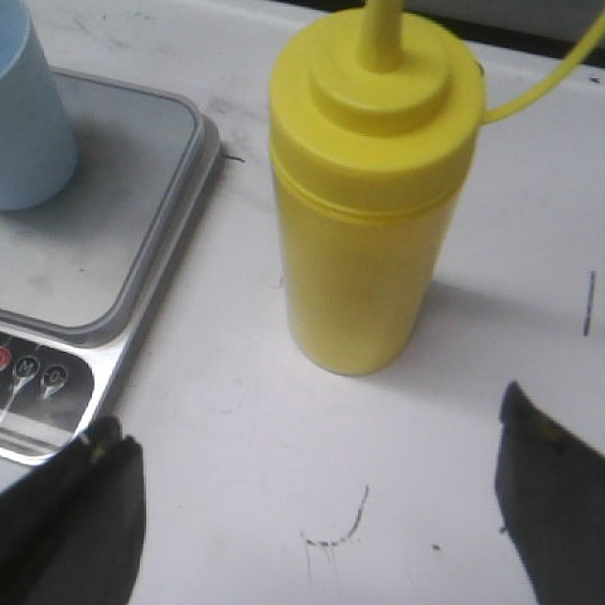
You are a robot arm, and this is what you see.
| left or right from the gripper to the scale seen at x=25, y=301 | Left. |
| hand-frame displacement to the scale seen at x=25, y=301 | Left by 13.2 cm, down by 3.6 cm, forward by 16.8 cm. |
